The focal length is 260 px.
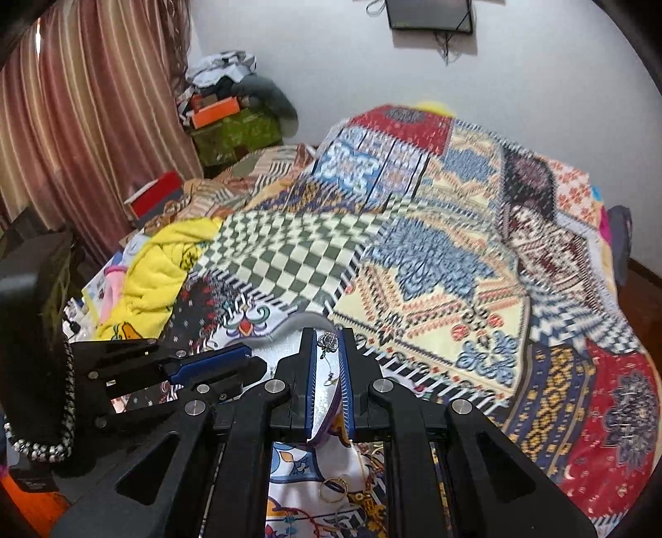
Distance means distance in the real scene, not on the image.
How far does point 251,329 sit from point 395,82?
4.532 feet

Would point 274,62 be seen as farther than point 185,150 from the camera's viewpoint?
No

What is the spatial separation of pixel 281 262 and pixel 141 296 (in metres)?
0.33

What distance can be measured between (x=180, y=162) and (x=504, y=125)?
1.98m

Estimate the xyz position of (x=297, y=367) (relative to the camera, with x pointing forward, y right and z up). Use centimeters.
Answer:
(8.9, -0.9, -3.4)

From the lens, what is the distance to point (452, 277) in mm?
209

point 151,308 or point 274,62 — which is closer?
point 151,308

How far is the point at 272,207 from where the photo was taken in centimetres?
47.0

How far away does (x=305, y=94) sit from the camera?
1.31 metres

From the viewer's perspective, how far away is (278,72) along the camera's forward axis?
4.074 feet

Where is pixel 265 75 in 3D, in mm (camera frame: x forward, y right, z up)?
(1293, -377, 1311)

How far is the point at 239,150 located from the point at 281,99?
0.53m

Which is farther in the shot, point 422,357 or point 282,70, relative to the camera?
point 282,70

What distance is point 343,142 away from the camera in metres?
0.51

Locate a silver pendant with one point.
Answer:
[329, 342]

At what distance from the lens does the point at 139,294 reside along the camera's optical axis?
0.39 m

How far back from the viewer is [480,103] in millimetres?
859

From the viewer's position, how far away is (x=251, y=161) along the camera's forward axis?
101.9 cm

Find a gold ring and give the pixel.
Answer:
[333,488]
